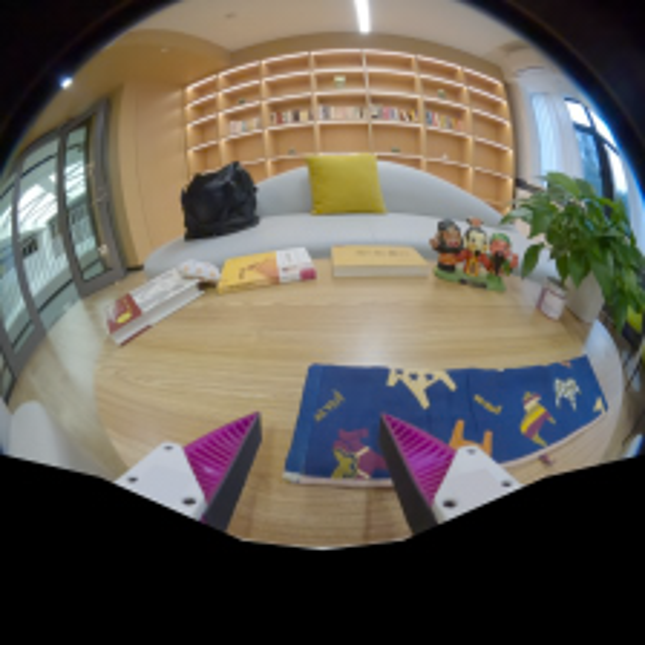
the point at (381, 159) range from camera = 2.298 meters.
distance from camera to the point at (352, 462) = 0.199 meters.
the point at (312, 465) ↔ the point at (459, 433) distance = 0.146 meters.
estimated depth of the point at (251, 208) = 1.104 meters.
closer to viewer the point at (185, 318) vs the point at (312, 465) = The point at (312, 465).
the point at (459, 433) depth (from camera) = 0.206 meters.
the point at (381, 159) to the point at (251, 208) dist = 1.978 meters.
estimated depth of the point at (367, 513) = 0.160 meters.
